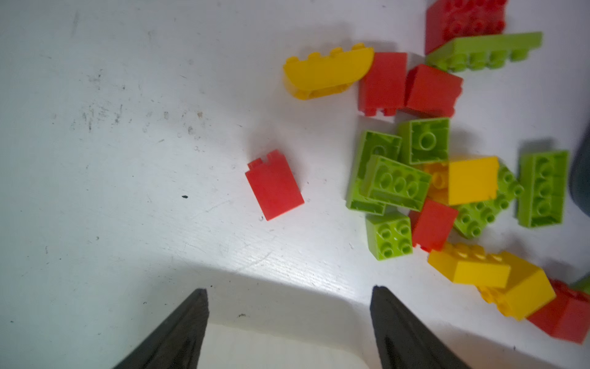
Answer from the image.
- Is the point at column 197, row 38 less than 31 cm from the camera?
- yes
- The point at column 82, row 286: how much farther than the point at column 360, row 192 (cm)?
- 2.8 cm
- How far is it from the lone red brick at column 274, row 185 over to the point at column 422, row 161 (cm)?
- 11.7 cm
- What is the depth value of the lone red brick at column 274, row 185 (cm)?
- 15.3 cm
